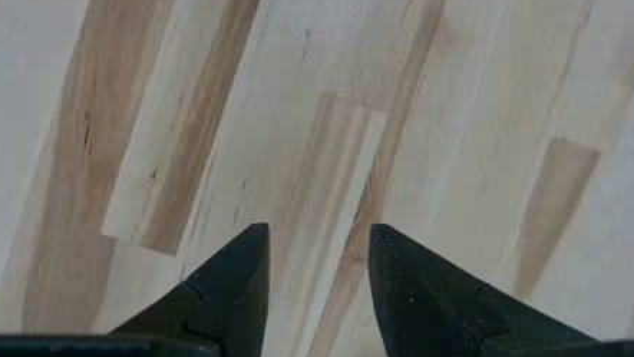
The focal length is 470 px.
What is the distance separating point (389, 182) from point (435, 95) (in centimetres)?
5.6

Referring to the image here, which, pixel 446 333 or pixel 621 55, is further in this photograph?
pixel 621 55

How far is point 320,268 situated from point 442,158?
9.4 centimetres

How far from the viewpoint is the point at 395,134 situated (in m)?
0.266

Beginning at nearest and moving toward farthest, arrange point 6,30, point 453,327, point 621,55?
point 453,327, point 6,30, point 621,55

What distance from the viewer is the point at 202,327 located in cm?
6.0

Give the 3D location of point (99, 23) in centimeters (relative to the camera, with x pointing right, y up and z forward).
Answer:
(-11.9, 8.5, 24.3)

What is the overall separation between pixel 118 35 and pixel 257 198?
0.388ft

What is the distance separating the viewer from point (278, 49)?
255 millimetres

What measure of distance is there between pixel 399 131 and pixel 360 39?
5.6cm

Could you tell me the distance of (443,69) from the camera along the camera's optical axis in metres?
0.267

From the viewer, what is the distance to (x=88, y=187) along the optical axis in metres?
0.248

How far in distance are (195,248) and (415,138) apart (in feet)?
0.454

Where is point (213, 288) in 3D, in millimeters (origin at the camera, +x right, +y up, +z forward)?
(-16, -17, 71)

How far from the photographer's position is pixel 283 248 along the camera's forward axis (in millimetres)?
263

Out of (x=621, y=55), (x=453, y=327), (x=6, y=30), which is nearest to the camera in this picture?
(x=453, y=327)

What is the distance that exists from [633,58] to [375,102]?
154 mm

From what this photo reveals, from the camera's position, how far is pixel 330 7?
25.7 centimetres

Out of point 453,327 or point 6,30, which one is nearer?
point 453,327

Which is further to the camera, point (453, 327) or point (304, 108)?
point (304, 108)

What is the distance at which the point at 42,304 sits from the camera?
0.249 meters

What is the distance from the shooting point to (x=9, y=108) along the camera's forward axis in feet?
0.788

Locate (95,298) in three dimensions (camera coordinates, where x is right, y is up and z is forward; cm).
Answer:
(-12.4, -6.7, 25.3)
